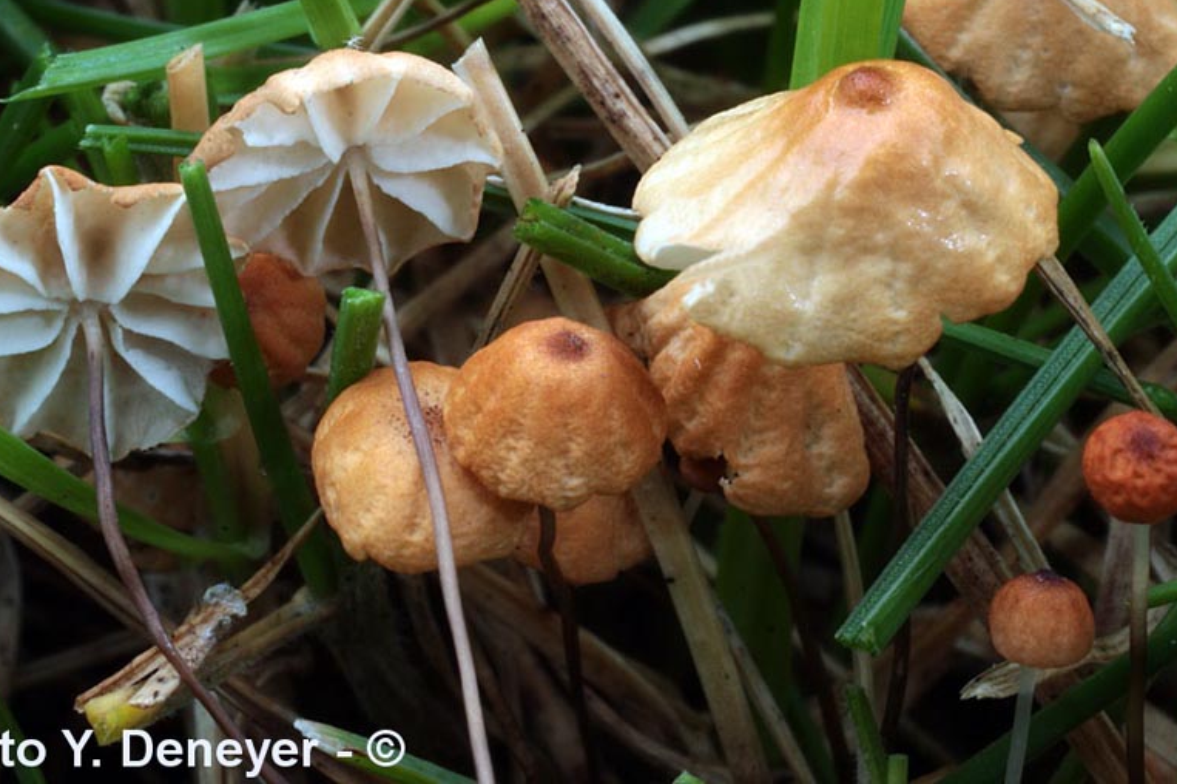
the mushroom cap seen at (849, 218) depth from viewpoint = 11.5 cm
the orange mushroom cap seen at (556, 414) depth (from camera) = 12.1 cm
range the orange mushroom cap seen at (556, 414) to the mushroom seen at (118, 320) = 3.0 cm
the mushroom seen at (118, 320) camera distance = 13.6 cm
